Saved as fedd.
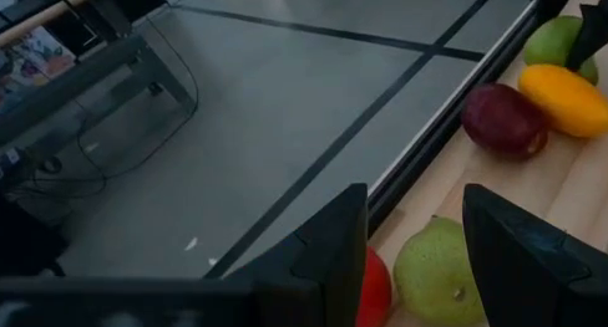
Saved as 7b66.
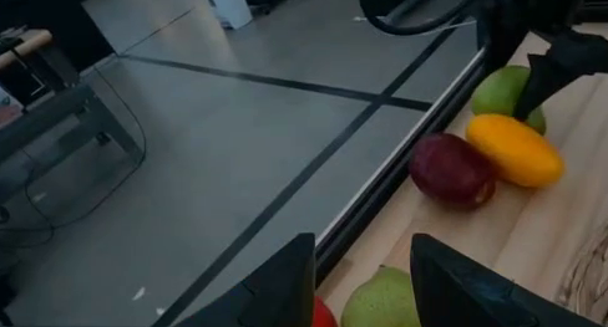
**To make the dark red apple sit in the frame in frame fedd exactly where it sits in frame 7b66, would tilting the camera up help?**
Yes

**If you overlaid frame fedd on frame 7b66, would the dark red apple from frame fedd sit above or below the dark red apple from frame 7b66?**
Above

